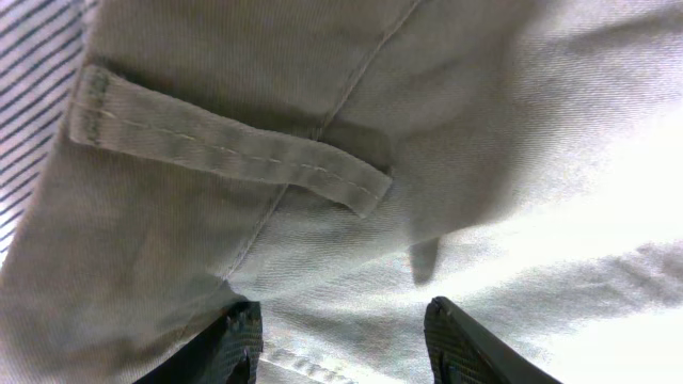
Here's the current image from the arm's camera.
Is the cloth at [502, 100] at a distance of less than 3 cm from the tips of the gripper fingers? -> no
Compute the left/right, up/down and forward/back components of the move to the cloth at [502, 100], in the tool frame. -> right by 4.0 cm, up by 5.5 cm, forward by 1.6 cm
